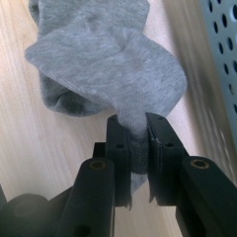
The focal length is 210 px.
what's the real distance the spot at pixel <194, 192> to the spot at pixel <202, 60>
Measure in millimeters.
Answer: About 142 millimeters
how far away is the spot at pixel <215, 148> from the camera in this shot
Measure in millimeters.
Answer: About 184 millimeters
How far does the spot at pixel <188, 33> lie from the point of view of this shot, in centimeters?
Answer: About 17.4 centimeters
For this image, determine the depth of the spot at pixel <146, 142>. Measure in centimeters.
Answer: About 9.7 centimeters
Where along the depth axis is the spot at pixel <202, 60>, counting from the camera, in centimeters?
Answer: About 17.6 centimeters
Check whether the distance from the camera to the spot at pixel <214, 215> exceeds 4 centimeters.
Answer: Yep
